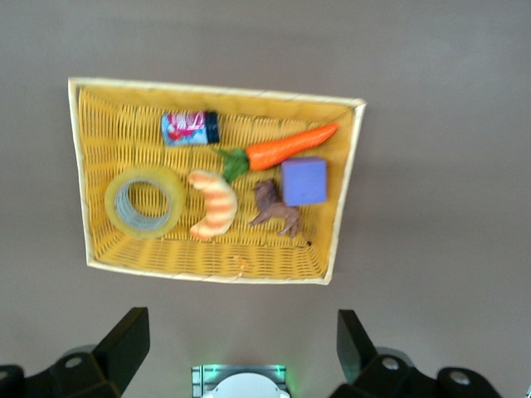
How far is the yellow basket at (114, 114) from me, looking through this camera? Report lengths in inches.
18.7 inches
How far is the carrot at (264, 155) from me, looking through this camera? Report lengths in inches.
18.5 inches
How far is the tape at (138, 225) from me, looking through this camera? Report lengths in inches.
19.6 inches
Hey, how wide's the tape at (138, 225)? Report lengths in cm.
11.6 centimetres
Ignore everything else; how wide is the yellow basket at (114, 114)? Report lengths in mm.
369 millimetres
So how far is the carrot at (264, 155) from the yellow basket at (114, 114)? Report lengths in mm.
231 millimetres
